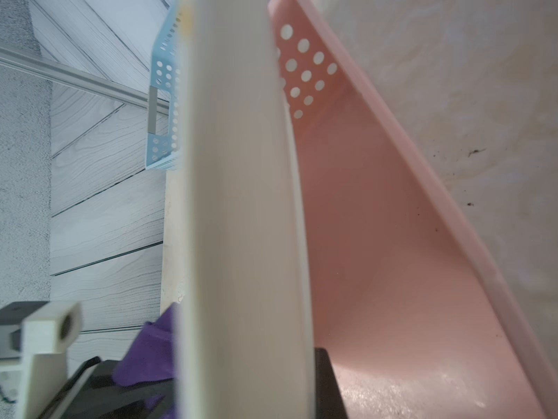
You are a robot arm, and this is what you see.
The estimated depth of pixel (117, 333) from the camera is 24.1 in.
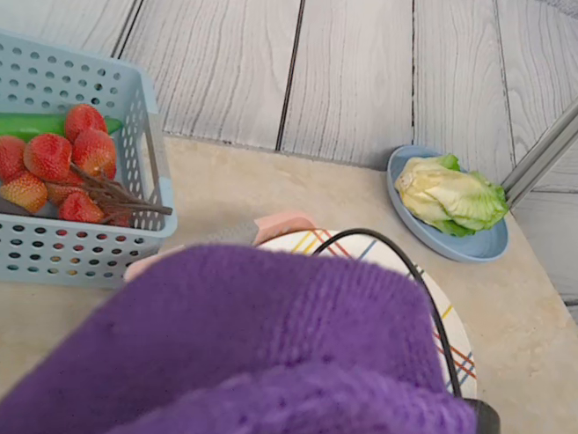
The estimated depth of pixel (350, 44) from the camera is 29.1 in.
